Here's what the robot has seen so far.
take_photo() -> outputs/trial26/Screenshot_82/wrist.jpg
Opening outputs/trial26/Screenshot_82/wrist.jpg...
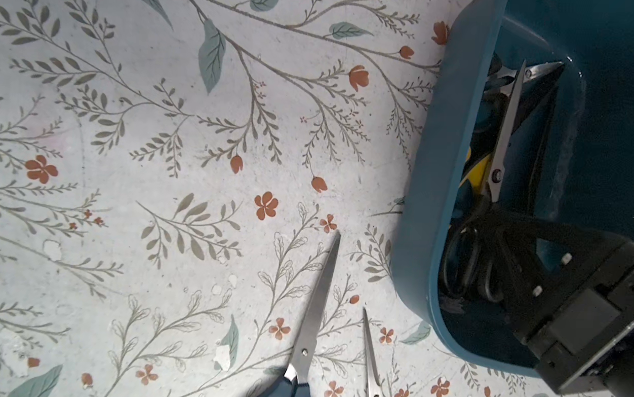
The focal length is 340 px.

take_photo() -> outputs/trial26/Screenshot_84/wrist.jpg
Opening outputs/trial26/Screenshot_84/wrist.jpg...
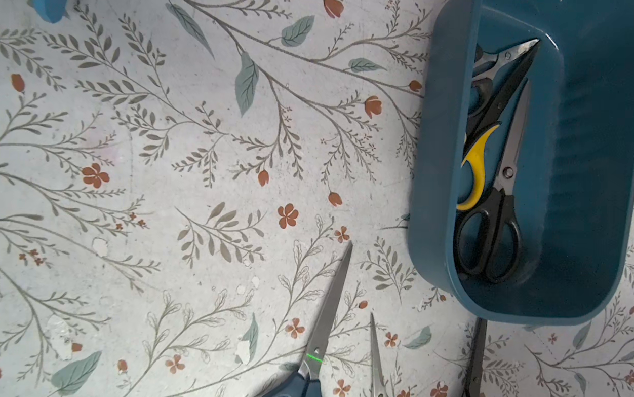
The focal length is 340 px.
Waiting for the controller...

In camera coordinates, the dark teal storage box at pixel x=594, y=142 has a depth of 28.8 cm.
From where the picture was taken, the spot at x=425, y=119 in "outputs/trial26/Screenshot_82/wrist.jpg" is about 24.3 cm away.
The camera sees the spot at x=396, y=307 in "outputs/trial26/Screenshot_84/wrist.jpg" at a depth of 26.0 cm.
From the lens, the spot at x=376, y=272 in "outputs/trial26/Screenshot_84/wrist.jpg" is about 25.6 cm away.
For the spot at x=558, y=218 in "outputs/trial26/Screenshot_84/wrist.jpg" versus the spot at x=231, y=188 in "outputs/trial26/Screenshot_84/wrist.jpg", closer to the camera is the spot at x=231, y=188 in "outputs/trial26/Screenshot_84/wrist.jpg".
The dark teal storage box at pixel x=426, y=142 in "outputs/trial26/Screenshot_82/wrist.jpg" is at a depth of 23.3 cm.
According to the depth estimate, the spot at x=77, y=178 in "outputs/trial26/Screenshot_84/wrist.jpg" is 20.5 cm from the camera.
